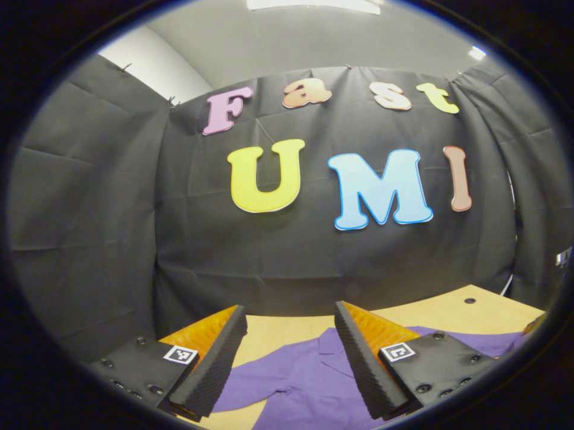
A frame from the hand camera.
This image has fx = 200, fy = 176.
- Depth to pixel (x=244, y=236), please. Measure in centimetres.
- 75.5 centimetres.
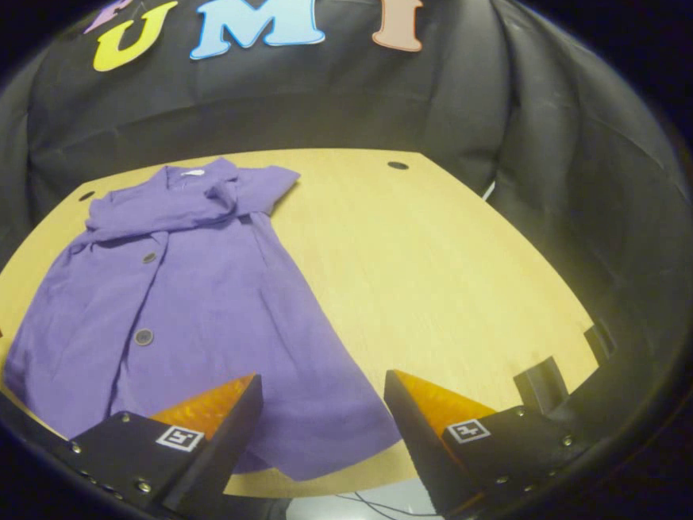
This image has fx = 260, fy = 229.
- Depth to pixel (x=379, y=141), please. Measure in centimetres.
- 65.9 centimetres.
